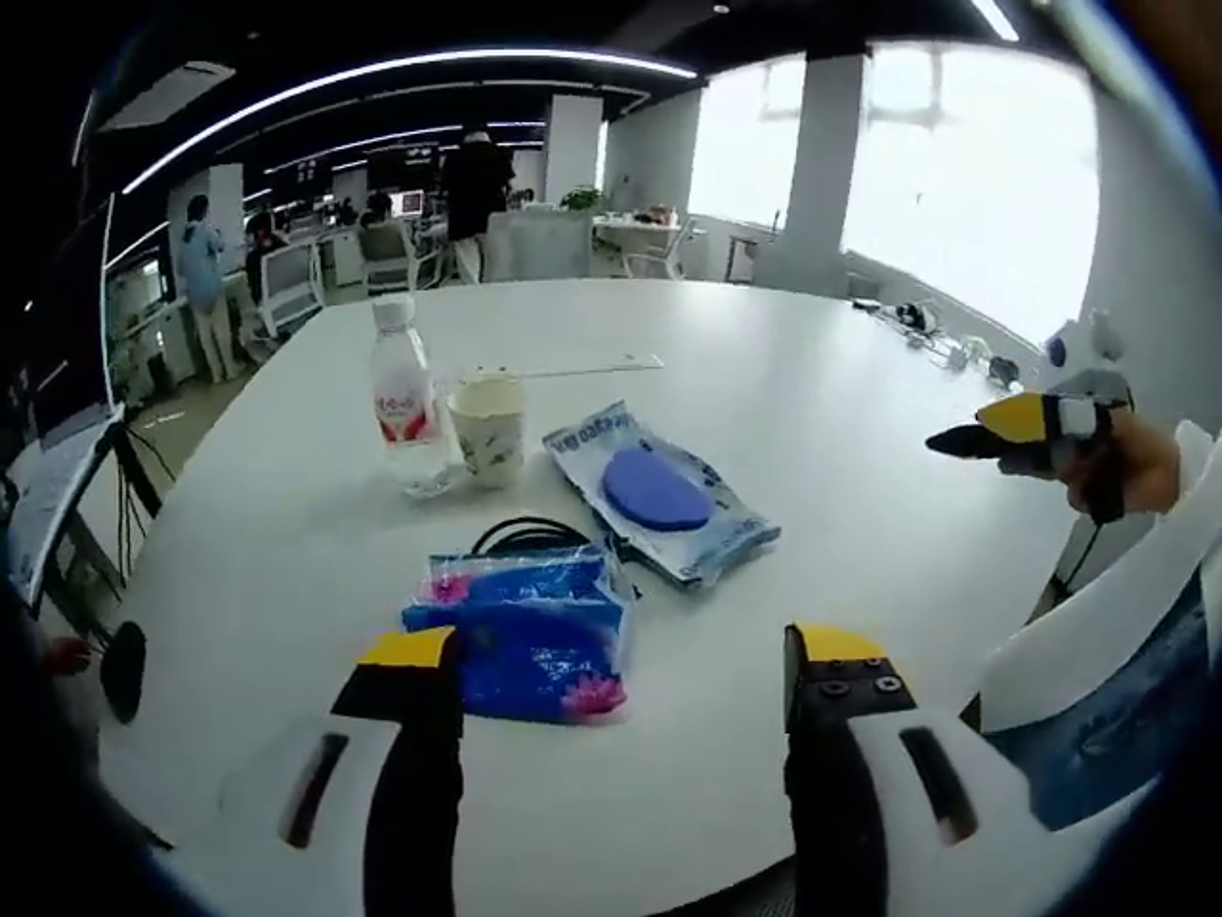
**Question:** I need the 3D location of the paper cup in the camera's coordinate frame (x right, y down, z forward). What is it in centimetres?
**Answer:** (-11.2, 0.0, 32.6)

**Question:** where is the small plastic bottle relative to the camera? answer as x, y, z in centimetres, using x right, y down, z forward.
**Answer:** (-16.7, -4.1, 27.5)

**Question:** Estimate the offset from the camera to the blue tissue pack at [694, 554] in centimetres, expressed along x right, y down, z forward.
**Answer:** (5.5, 7.8, 30.2)

